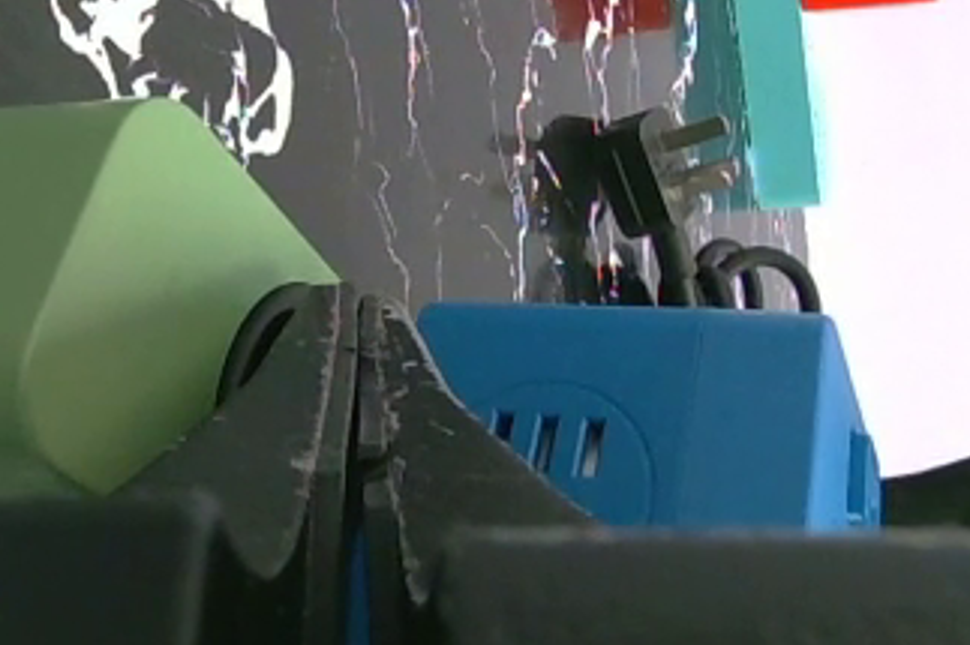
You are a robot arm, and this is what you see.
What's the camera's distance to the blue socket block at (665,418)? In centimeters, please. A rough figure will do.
15 cm
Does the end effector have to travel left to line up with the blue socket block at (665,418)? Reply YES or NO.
NO
